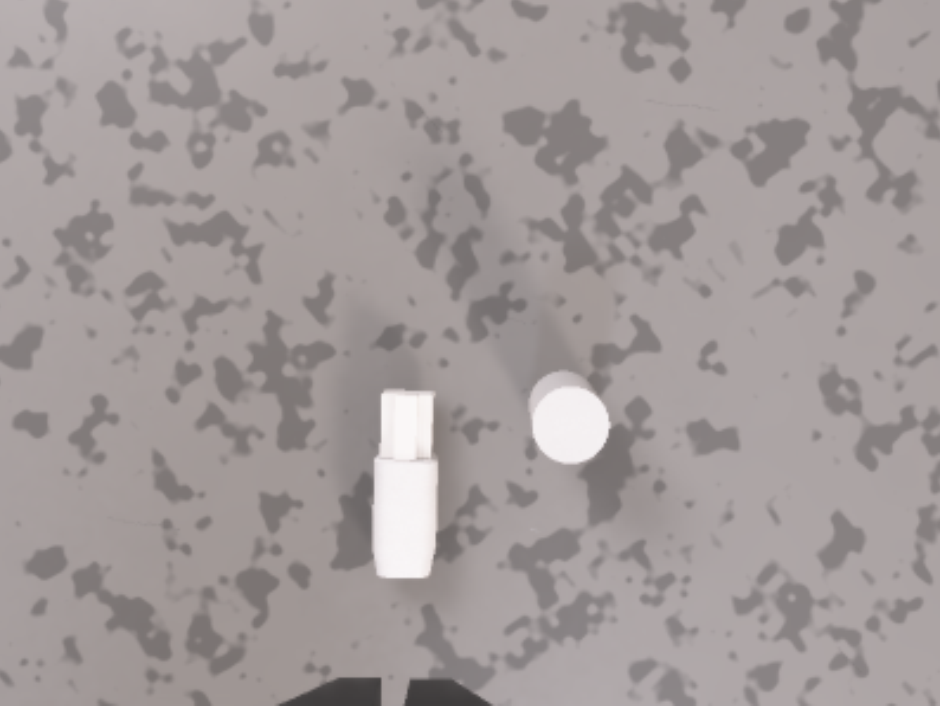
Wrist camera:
Prompt: The cap located at <567, 418>: still ahead of the fingertips after they advance 15 cm in the direction they face?
Options: No | Yes
Response: No

Prompt: What is the projected distance from the fingertips to the plug located at <406, 486> along the approach direction?
Options: 12 cm | 6 cm | 22 cm
Response: 12 cm

Prompt: Q: in the gripper frame, how should the end effector translate to align with the cap located at <567, 418>?
Options: right 3 cm, up 2 cm | left 3 cm, down 2 cm | left 3 cm, up 2 cm | right 3 cm, down 2 cm
Response: right 3 cm, up 2 cm

Prompt: how far r the fingers from the point at <820, 27>
Options: 19 cm | 9 cm
Response: 19 cm

Prompt: In this wrist-cam shot, should you move up or down to point straight at the point at <145, 366>?
Options: up | down
Response: up

Prompt: What lateral offset do the fingertips have to make up to be aligned with the point at <145, 366>?
Options: right 7 cm | left 7 cm
Response: left 7 cm

